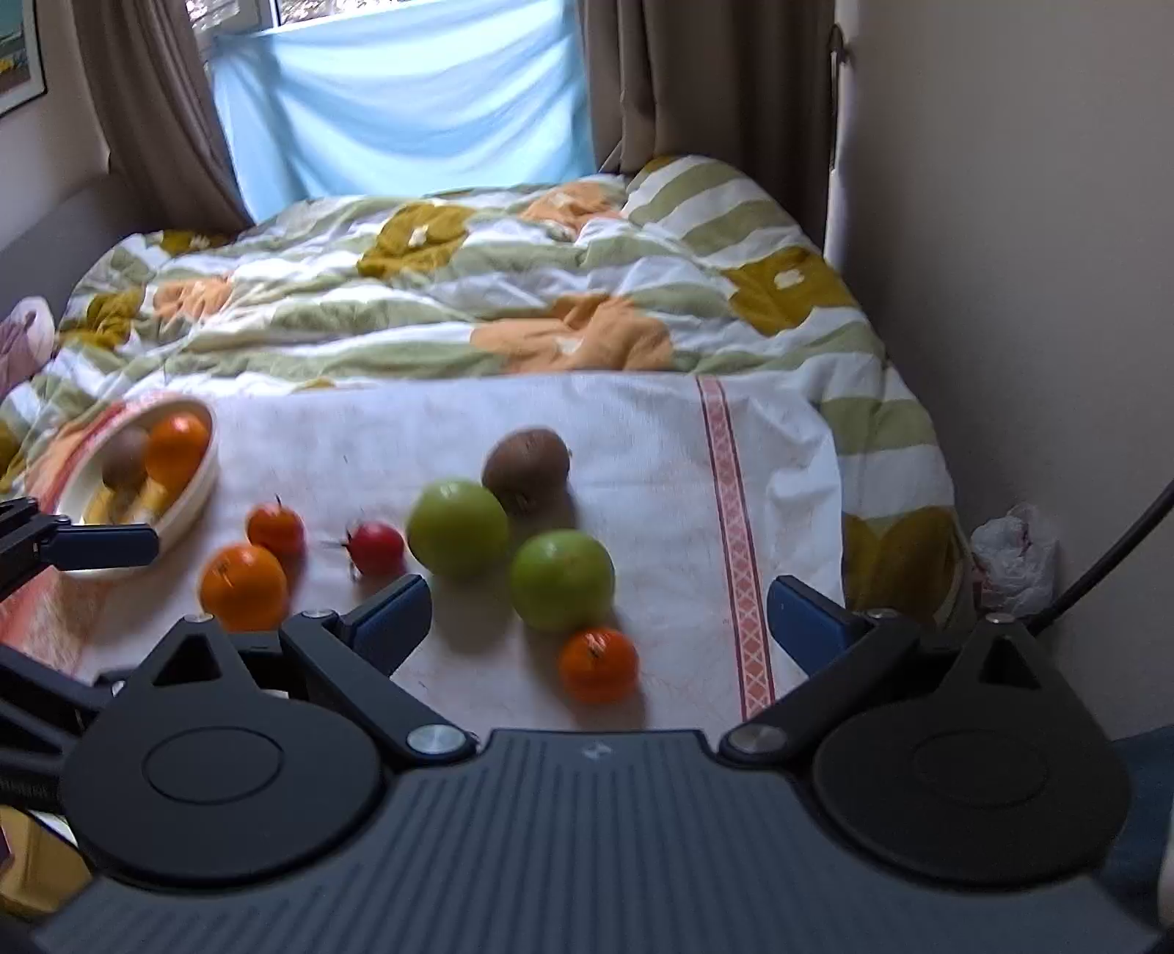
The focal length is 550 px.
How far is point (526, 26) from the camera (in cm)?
112.0
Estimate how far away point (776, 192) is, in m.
1.248
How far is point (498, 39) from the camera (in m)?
1.147
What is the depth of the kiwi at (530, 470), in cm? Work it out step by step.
Physical size ≈ 4.8 cm
Edge pixels: (502, 439), (555, 498)
Size in pixels = √((555 − 502)² + (498 − 439)²) = 79 px
Distance = focal length × physical size ÷ size in pixels = 550 × 4.8 ÷ 79 = 33.4 cm
